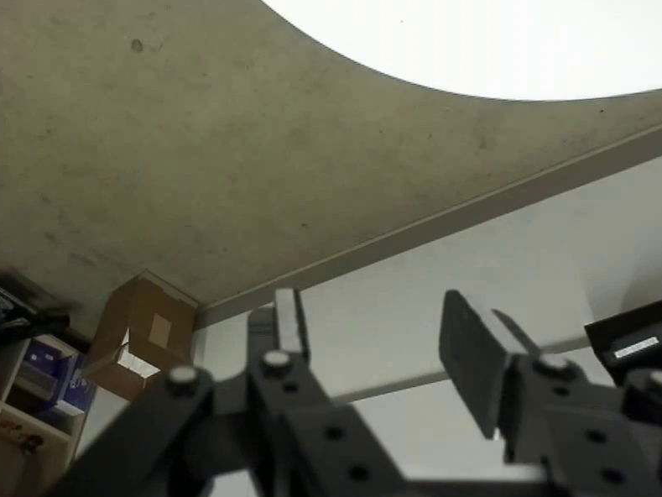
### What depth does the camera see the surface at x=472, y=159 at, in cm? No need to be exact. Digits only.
179

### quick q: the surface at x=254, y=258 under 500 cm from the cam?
yes

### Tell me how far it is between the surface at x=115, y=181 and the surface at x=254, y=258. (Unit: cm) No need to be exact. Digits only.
56

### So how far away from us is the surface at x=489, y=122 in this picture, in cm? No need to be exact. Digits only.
169

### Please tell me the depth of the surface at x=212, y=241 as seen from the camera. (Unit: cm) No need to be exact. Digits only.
218

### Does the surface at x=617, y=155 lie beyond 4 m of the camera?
no

